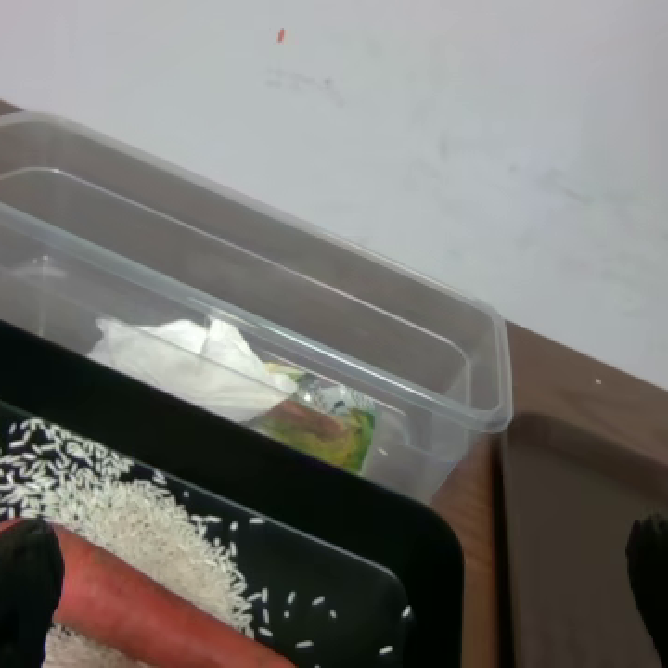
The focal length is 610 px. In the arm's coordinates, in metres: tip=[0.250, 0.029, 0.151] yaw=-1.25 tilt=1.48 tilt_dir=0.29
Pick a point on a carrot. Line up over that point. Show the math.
Carrot: pixel (149, 603)
Where the gripper would land: below the image
Offset right in the image: about -0.021 m
Offset up in the image: about 0.069 m
Image right, in the arm's axes = (cos(yaw), sin(yaw)) = (cos(-1.25), sin(-1.25)) = (0.315, -0.949)
Image up, in the arm's axes = (-sin(yaw), cos(yaw)) = (0.949, 0.315)
Move = offset right * image right + offset up * image up = -0.021 * (0.315, -0.949) + 0.069 * (0.949, 0.315) = (0.059, 0.042) m
New position = tip + move = (0.250, 0.029) + (0.059, 0.042) = (0.309, 0.071) m
Distance to move = sqrt(0.059^2 + 0.042^2) = 0.072 m
Lined up before the move (within 0.02 m)? 0.072 >= 0.02, so no
